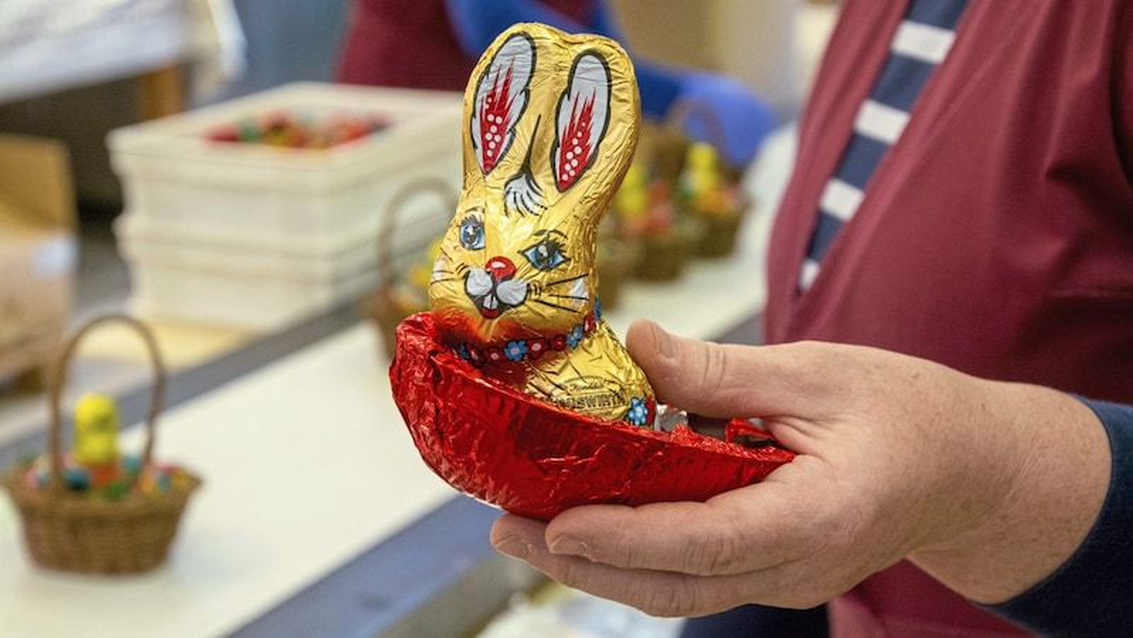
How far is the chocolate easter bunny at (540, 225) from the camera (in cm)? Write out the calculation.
Edge pixels: (525, 22), (545, 402)
Real size ≈ 14.2 cm
Size in the image = √((545 - 525)² + (402 - 22)²) = 381 px
Focal length ≈ 1260 px
Depth = focal length · real size / size in the image = 1260 · 14.2 / 381 = 47.0 cm
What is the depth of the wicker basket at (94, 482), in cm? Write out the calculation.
Edge pixels: (102, 312), (102, 575)
Real size ≈ 20.1 cm
Size in the image = 575 - 312 = 263 px
Depth = focal length · real size / size in the image = 1260 · 20.1 / 263 = 96.3 cm
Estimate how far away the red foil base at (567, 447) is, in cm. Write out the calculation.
Edge pixels: (396, 330), (783, 465)
Real size ≈ 14.7 cm
Size in the image = √((783 - 396)² + (465 - 330)²) = 410 px
Depth = focal length · real size / size in the image = 1260 · 14.7 / 410 = 45.2 cm
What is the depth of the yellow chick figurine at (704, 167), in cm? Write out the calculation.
Edge pixels: (697, 142), (697, 199)
Real size ≈ 8.4 cm
Size in the image = 199 - 142 = 57 px
Depth = focal length · real size / size in the image = 1260 · 8.4 / 57 = 185.7 cm
